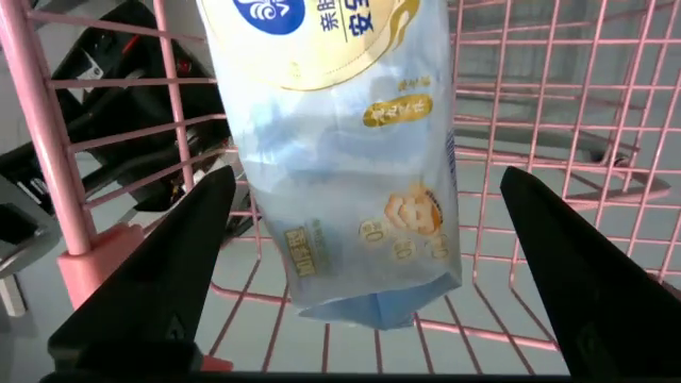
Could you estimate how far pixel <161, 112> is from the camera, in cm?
around 71.6 centimetres
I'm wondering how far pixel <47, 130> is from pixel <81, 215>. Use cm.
around 3.1 centimetres
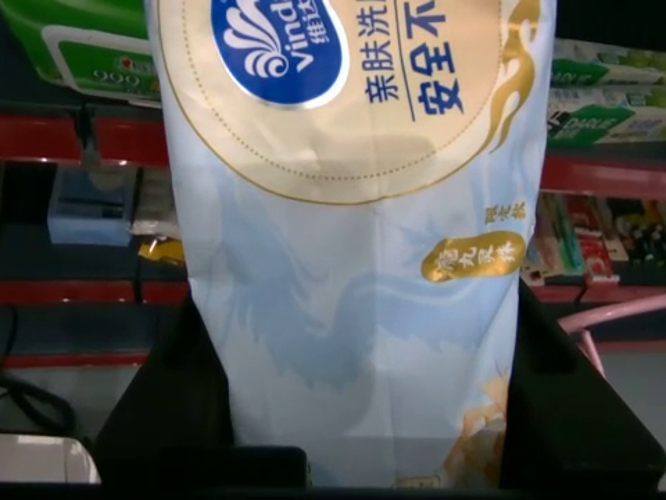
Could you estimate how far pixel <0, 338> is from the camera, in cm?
around 98.2 centimetres
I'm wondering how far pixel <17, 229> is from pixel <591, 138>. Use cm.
around 80.3 centimetres
